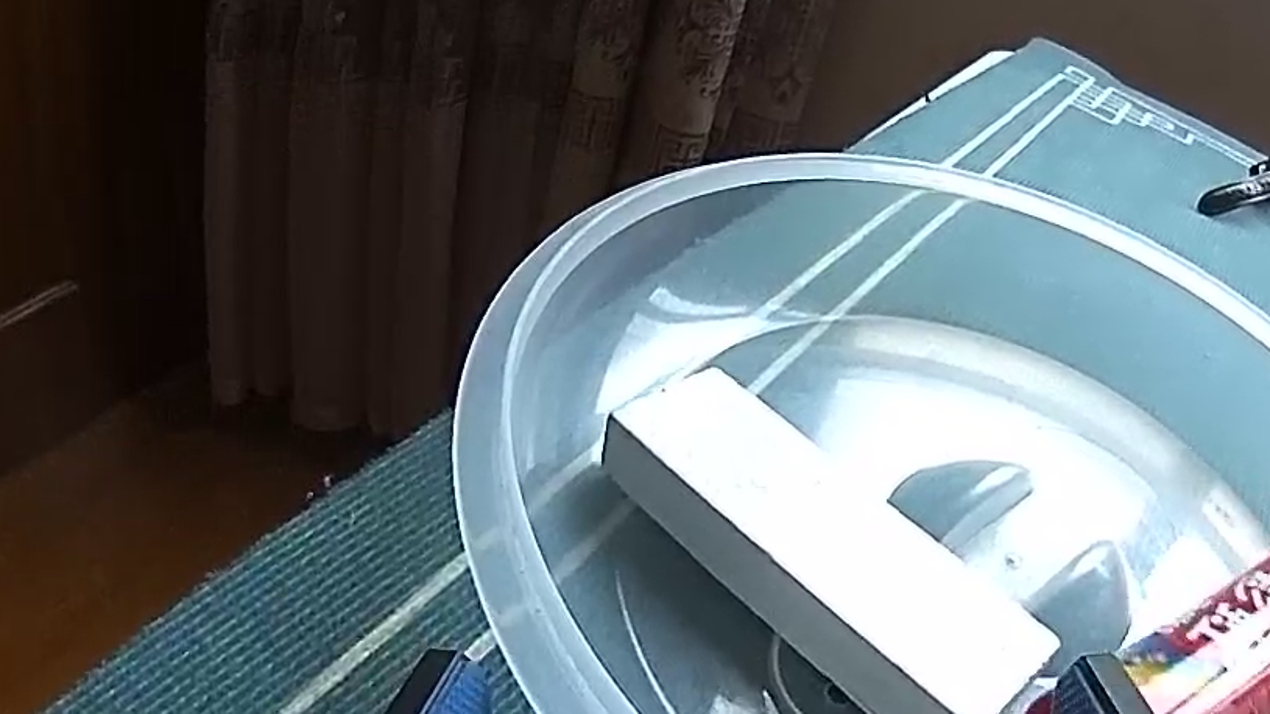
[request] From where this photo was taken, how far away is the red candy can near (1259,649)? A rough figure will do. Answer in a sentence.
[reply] The camera's distance to the red candy can near (1259,649) comes out to 6 inches.
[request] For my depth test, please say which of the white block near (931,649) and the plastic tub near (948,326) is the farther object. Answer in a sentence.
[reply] Comparing how far the white block near (931,649) and the plastic tub near (948,326) are from the camera, the farther is the plastic tub.
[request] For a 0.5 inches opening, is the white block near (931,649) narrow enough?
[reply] No.
